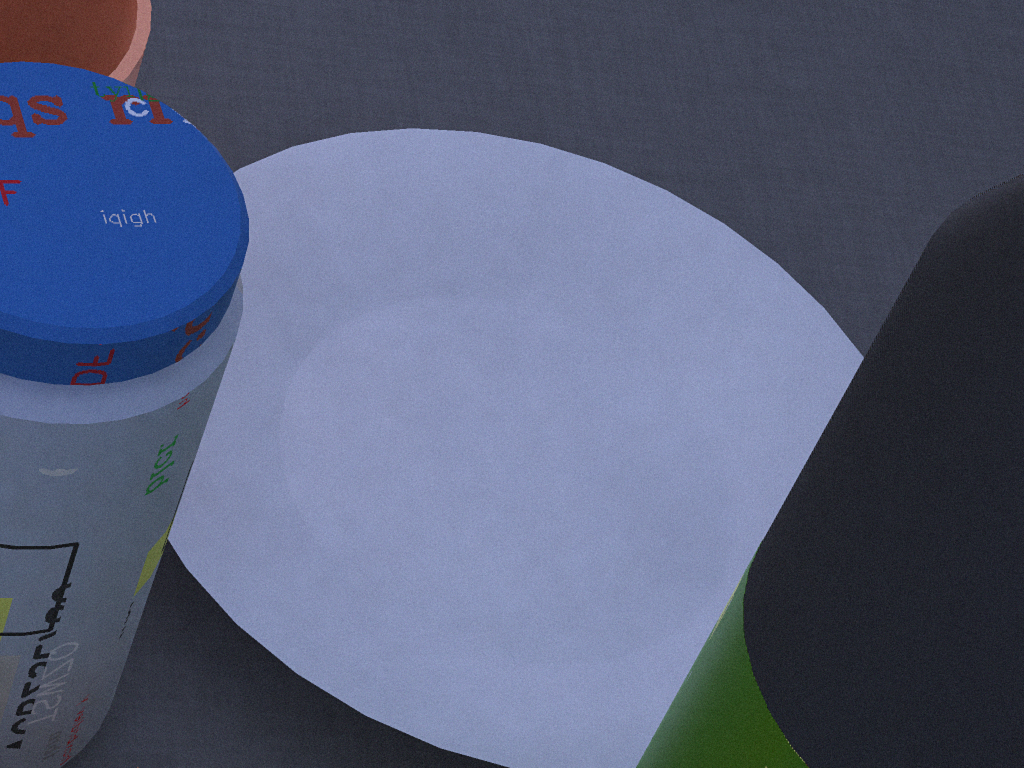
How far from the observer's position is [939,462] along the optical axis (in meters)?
0.473

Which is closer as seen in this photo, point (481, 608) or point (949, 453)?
point (949, 453)

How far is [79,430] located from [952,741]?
16.9 centimetres

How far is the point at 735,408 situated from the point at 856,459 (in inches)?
11.34

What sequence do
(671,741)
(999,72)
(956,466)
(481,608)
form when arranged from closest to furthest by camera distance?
(956,466) < (671,741) < (481,608) < (999,72)

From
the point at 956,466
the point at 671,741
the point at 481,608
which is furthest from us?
the point at 481,608

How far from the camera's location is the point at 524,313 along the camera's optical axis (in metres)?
0.789

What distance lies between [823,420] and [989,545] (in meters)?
0.310

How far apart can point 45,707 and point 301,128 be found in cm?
23.1

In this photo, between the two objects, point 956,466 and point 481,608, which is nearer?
point 956,466

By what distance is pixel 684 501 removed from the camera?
76.2 cm

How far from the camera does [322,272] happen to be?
0.771m

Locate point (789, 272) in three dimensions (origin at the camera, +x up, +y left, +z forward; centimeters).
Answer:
(3.0, -7.4, 83.5)

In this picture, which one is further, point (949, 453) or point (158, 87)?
point (158, 87)

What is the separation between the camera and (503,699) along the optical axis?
69.6 cm

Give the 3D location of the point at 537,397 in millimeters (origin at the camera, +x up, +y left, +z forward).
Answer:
(-3, -6, 771)

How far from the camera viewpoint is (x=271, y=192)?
2.529ft

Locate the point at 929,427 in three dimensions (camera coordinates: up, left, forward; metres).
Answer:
(-0.007, -0.063, 0.474)

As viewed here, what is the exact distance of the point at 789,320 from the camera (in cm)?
79.6

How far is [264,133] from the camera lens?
811 millimetres

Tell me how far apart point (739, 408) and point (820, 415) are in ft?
0.066

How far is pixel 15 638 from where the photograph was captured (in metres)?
0.606

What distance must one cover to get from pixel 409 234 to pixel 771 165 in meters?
0.125
